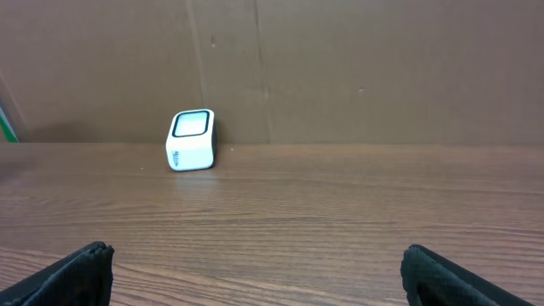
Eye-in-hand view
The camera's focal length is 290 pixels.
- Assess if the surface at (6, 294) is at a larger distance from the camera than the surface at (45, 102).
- no
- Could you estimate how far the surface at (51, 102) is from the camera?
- 30.5 in
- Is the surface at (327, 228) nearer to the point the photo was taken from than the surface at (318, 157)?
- yes
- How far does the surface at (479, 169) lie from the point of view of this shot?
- 18.9 in
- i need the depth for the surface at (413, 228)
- 14.5 in
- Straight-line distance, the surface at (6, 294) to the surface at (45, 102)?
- 36.9 in
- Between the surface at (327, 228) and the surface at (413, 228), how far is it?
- 4.2 in
